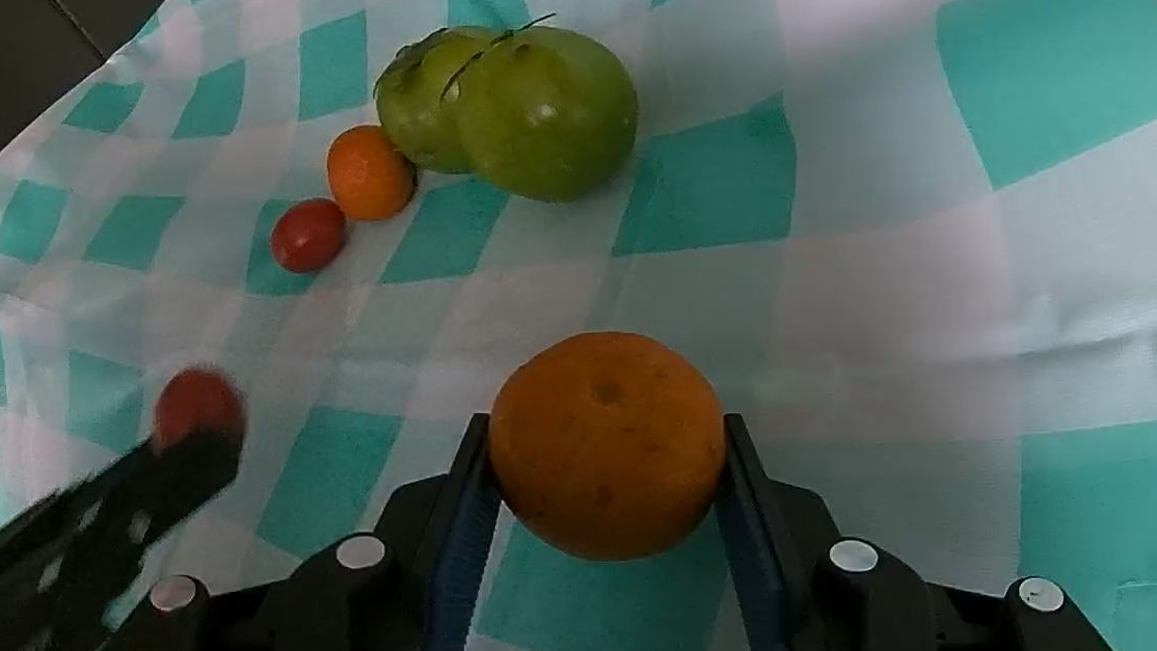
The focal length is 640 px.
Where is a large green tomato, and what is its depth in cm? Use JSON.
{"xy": [546, 109], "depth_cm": 18.4}
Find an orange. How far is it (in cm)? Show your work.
Pixel: (603, 441)
Edges: (488, 446), (724, 446)
Size in pixels = 724 - 488 = 236 px
Physical size: about 4.0 cm
Distance from the camera = focal length * physical size / size in pixels = 640 * 4.0 / 236 = 10.8 cm
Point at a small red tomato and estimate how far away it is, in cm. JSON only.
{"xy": [310, 231], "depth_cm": 27.6}
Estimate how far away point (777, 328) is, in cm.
14.8
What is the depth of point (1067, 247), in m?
0.110
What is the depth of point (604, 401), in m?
0.102
